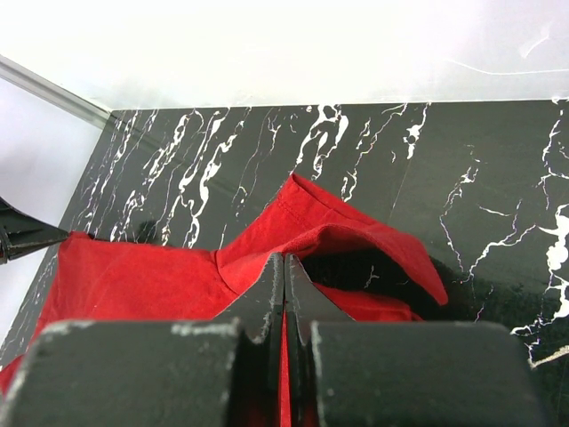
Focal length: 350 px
Input: Let me know the depth of the spot at (x=226, y=137). Give it in cm. Digits only.
Output: 38.8
Input: From this vantage point, how far off is the spot at (x=67, y=162), in cm? Digits only.
Output: 65.2
Input: how much further back is the spot at (x=120, y=148) compared to the spot at (x=93, y=255)
Give it in cm. Digits only.
Output: 8.9
Input: Does the camera see the spot at (x=294, y=307) from a shorter distance than the spot at (x=364, y=195)?
Output: Yep.
